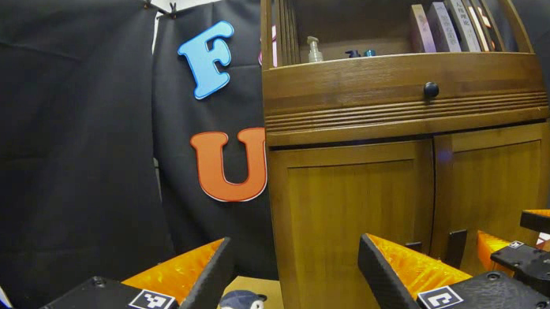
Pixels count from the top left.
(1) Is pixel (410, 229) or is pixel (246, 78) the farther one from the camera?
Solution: pixel (246, 78)
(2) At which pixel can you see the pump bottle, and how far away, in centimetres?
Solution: (315, 51), 69.4 cm
